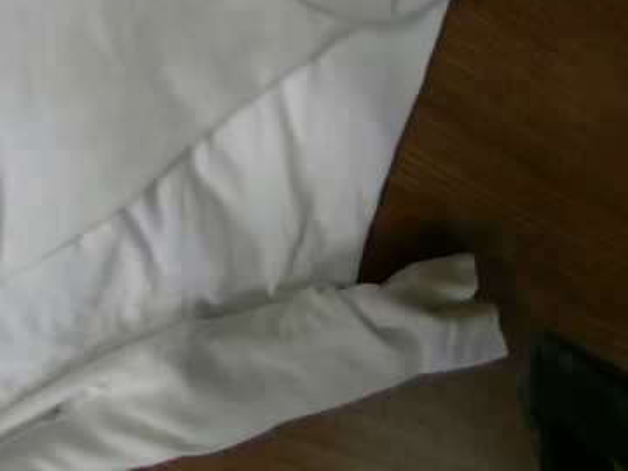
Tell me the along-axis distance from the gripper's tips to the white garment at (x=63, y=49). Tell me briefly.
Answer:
8.0 centimeters or so.
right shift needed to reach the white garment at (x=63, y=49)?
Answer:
no
